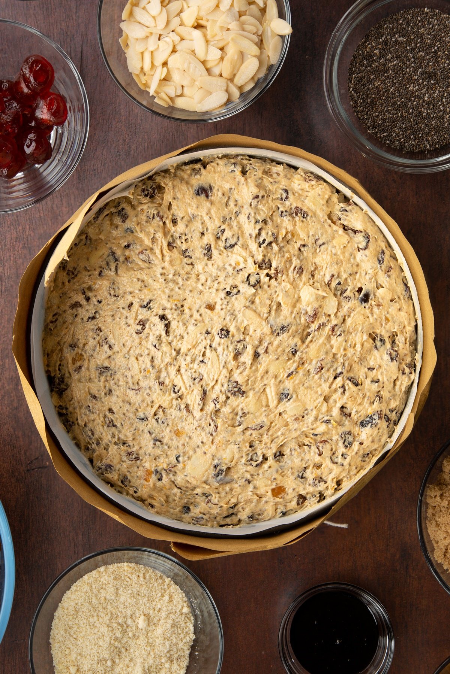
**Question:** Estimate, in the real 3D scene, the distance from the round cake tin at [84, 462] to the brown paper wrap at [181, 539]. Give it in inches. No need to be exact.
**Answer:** It comes to 3in.

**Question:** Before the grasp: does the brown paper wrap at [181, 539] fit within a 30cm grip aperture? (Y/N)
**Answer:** Y

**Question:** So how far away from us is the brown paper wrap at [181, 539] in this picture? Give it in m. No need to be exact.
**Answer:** About 0.48m from the camera.

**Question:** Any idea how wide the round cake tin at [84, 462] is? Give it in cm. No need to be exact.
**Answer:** roughly 21cm

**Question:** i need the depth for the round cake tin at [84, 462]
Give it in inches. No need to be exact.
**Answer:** It's roughly 19in from the lens.

